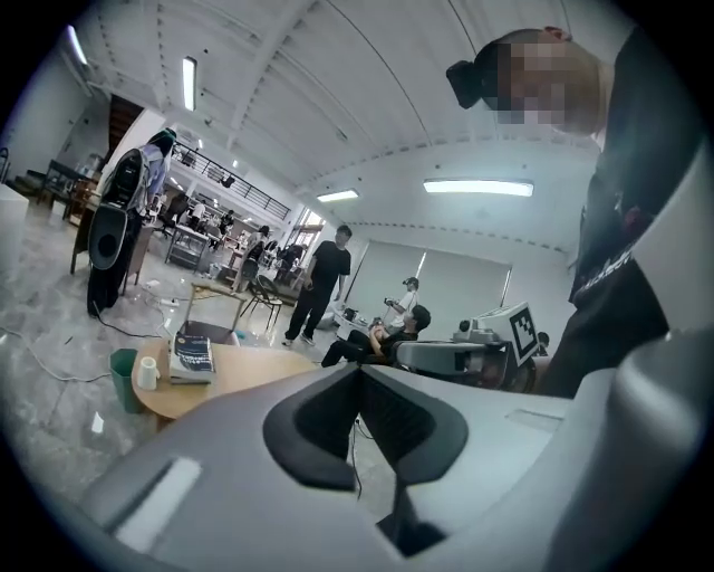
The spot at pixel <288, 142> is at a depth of 231.3 centimetres.
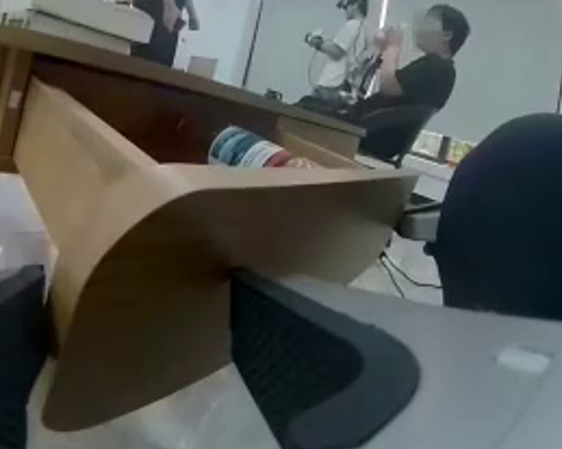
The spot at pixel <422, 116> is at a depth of 149.6 centimetres.
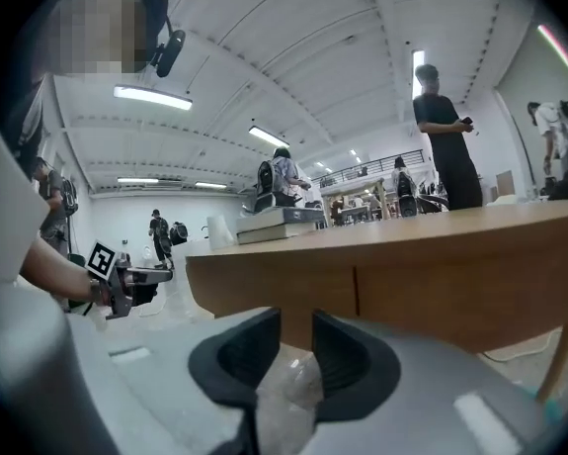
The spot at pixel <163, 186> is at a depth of 417.0 centimetres.
